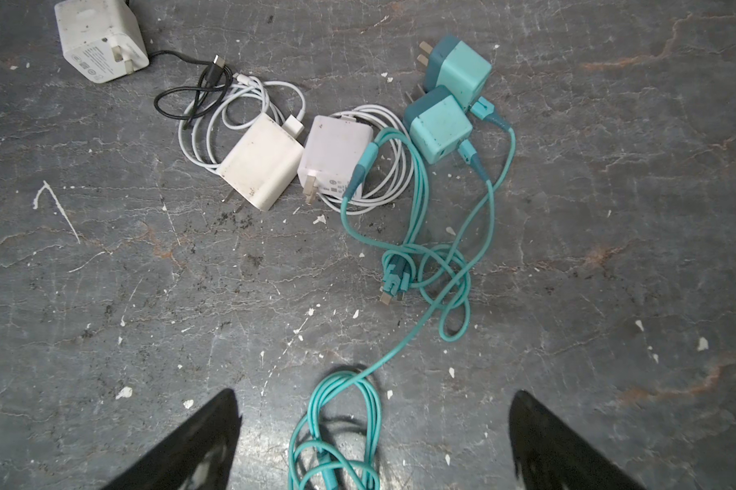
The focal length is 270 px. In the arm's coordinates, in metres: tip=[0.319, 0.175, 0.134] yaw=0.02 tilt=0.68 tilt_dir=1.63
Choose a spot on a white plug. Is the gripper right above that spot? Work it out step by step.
White plug: pixel (339, 138)
Where the gripper would land: (377, 349)
Error right in the picture ≈ -0.028 m
Error up in the picture ≈ 0.153 m
Picture right, in the arm's axes = (cos(yaw), sin(yaw)) = (cos(0.02), sin(0.02)) = (1.000, 0.020)
Picture up, in the arm's axes = (-sin(yaw), cos(yaw)) = (-0.020, 1.000)
Move = error right · picture right + error up · picture up = -0.028 · (1.000, 0.020) + 0.153 · (-0.020, 1.000) = (-0.031, 0.152) m
New position = tip + move = (0.319, 0.175) + (-0.031, 0.152) = (0.288, 0.327) m
Length of the move = √((-0.031)² + 0.152²) = 0.155 m
Lined up (within 0.02 m)? 0.155 ≥ 0.02, so no
